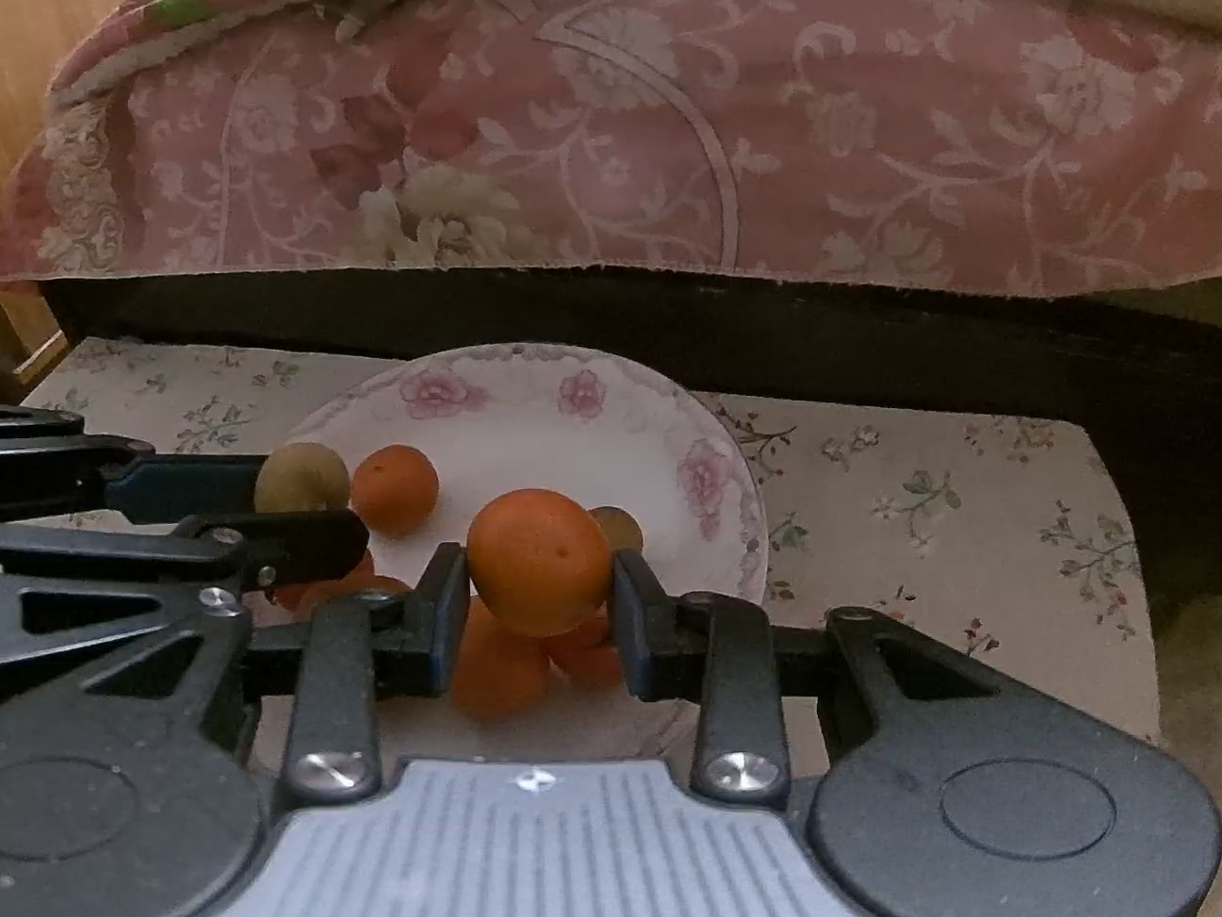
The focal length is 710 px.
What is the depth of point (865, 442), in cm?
23.9
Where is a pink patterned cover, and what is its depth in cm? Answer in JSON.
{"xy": [765, 113], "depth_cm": 21.1}
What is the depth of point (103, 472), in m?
0.156
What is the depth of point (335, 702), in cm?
6.8
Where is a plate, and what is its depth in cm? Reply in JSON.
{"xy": [598, 428], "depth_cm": 25.2}
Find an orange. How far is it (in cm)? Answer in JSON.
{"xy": [540, 560], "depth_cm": 13.3}
